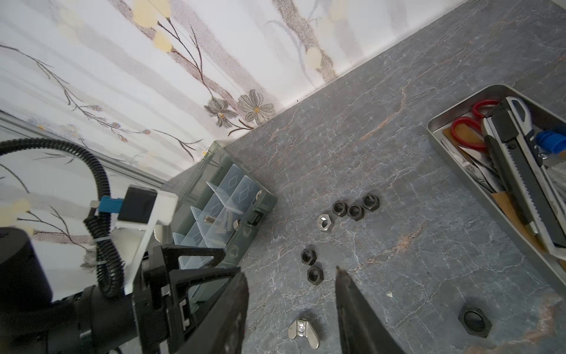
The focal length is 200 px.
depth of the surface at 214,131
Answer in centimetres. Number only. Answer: 65
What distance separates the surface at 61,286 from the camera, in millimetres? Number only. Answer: 588
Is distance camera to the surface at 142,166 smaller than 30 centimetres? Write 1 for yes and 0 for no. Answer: 0
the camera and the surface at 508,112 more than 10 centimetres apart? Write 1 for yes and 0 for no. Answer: 1
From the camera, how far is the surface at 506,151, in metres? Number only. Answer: 0.20
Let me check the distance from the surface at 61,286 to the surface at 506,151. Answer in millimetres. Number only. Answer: 1031
